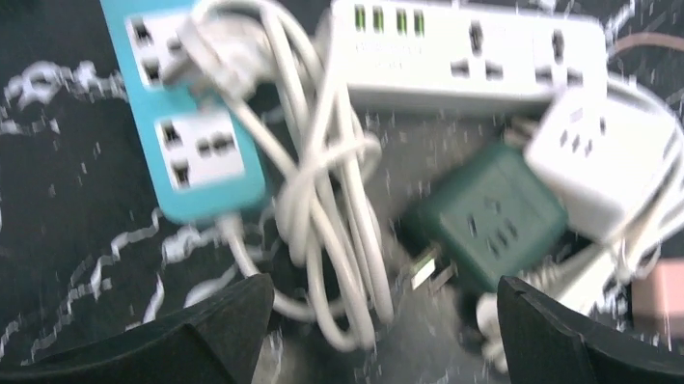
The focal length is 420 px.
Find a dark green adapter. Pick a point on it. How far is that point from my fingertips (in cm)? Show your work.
Where the fingertips would meet: at (380, 285), depth ≈ 14.9 cm
Dark green adapter: at (486, 227), depth ≈ 19.3 cm
Forward = object depth - fingertip depth = 19.3 - 14.9 = 4.4 cm
Right of the fingertips ≈ 4.6 cm
Down from the fingertips ≈ -2.2 cm
Distance = √(forward² + right² + down²) = √(4.4² + 4.6² + (-2.2)²) = 6.7 cm
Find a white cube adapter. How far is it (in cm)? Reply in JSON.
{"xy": [601, 158], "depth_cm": 20.5}
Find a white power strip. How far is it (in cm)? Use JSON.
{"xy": [465, 53], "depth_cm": 22.4}
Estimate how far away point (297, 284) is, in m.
0.230
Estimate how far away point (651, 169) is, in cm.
21.2
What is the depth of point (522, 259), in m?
0.196
